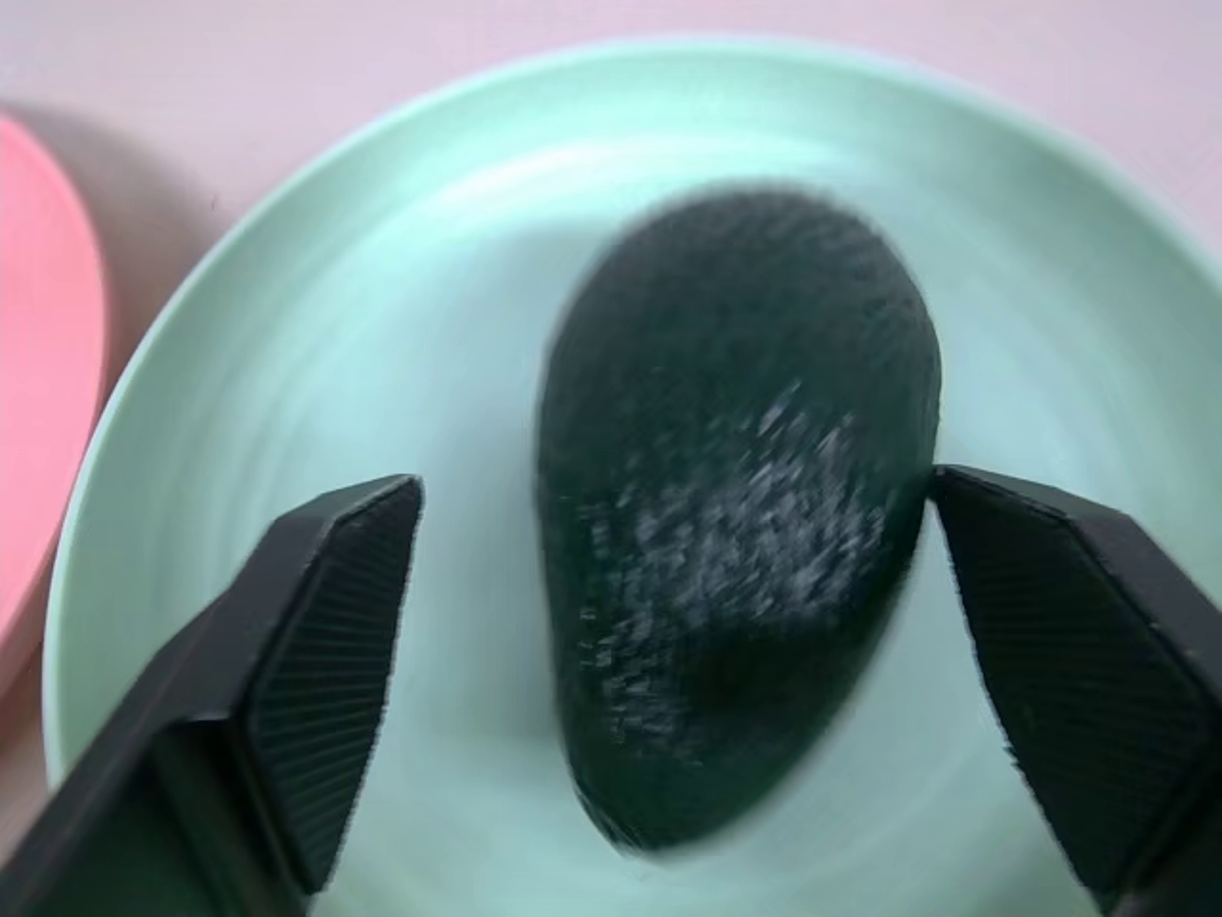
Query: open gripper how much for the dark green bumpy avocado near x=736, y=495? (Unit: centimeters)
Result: Around 4.6 centimeters, I'd say.
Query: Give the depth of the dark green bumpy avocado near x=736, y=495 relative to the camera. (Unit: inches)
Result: Roughly 3.3 inches from the viewpoint.
